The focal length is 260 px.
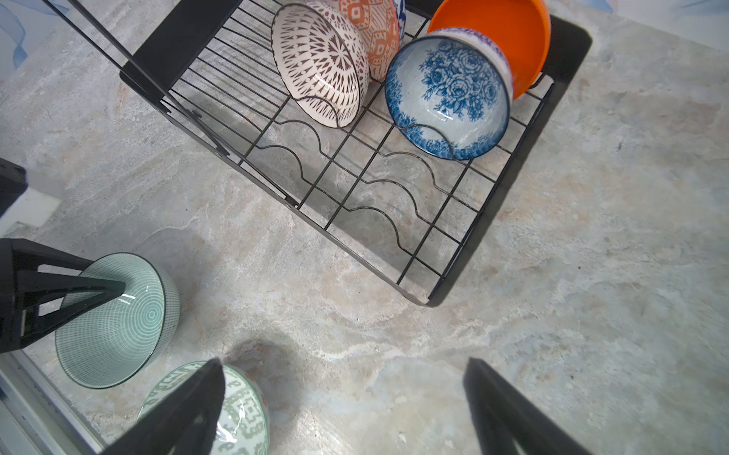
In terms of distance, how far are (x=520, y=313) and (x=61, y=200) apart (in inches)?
22.61

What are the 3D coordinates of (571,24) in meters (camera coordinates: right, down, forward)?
(0.212, -0.178, 0.238)

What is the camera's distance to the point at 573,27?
0.237m

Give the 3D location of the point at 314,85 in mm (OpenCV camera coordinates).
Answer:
(-37, -161, 308)

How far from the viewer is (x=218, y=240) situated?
30.5 cm

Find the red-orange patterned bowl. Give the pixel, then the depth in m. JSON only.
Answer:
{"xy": [379, 35], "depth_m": 0.302}

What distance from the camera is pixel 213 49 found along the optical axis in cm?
37.0

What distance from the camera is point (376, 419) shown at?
0.811 feet

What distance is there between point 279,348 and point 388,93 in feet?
0.897

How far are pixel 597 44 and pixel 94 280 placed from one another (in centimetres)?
60.5

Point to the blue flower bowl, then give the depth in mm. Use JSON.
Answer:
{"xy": [449, 94], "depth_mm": 270}

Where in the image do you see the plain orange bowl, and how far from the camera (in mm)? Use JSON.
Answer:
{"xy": [509, 35], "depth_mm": 236}

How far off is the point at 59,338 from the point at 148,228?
0.417ft

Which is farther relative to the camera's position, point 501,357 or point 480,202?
point 480,202

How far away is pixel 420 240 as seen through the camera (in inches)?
10.97

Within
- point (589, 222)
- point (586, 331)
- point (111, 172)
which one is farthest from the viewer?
point (111, 172)

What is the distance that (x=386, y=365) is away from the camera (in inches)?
10.10

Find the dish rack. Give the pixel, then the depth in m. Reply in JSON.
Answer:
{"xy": [174, 43], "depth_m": 0.314}

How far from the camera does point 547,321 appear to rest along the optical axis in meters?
0.250

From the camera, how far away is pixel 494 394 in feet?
0.251

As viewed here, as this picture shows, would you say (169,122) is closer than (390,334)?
No
